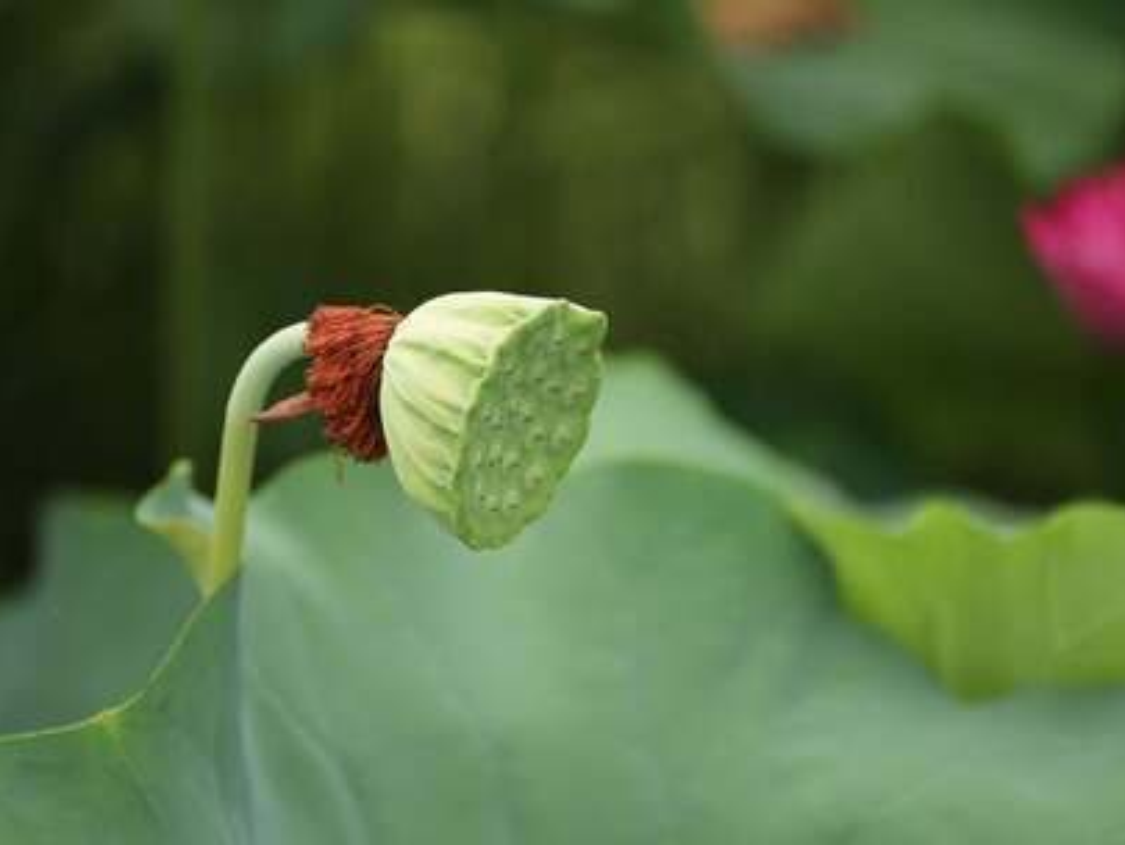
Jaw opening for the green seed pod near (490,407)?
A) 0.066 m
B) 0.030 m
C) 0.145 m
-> A) 0.066 m
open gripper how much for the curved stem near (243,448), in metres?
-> 0.009 m
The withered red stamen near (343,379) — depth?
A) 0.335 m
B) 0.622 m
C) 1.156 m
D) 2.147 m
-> C) 1.156 m
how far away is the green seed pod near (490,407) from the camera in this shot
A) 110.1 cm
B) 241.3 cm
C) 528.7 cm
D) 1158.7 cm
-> A) 110.1 cm
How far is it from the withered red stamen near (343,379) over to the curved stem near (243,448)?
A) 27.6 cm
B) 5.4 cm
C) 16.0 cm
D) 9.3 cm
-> B) 5.4 cm
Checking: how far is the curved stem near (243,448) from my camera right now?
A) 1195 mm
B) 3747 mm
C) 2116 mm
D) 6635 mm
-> A) 1195 mm
